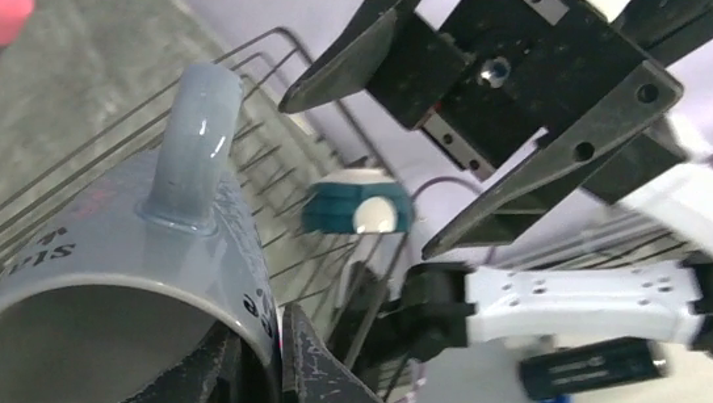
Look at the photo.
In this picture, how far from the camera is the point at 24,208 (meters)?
0.406 meters

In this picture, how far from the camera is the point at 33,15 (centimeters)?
48.5 centimeters

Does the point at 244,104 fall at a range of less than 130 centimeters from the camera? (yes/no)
yes

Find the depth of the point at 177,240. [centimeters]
12.5 centimeters

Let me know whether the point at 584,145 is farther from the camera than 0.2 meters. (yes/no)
yes

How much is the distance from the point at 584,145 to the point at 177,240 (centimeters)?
19.9 centimeters

